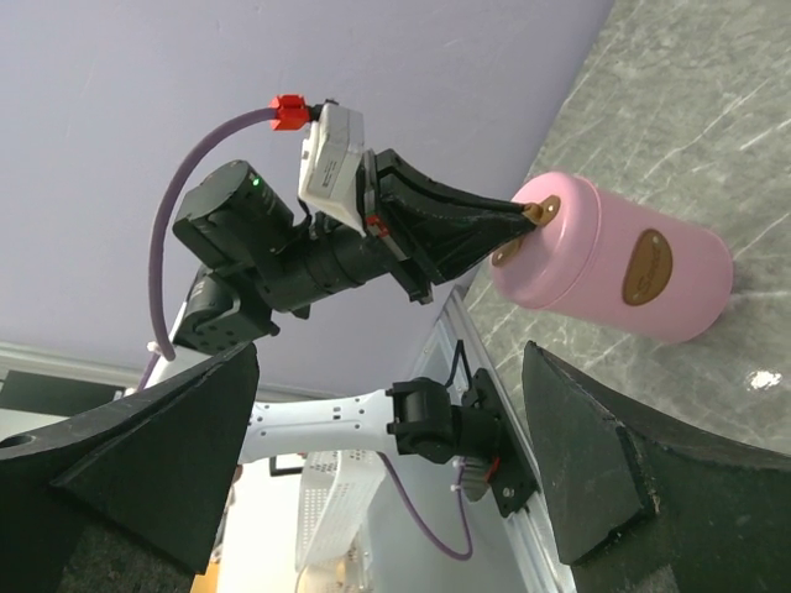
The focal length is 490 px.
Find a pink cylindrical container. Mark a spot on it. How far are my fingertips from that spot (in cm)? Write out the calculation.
Where the fingertips would meet: at (387, 354), depth ~ 14.9 cm
Pink cylindrical container: at (611, 262), depth ~ 34.2 cm
Forward = object depth - fingertip depth = 34.2 - 14.9 = 19.3 cm
Right of the fingertips ~ 15.1 cm
Down from the fingertips ~ -4.1 cm
Straight-line distance = sqrt(forward**2 + right**2 + down**2) = sqrt(19.3**2 + 15.1**2 + (-4.1)**2) = 24.8 cm
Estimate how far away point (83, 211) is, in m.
0.686
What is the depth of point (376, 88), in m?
0.658
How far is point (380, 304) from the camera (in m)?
0.854
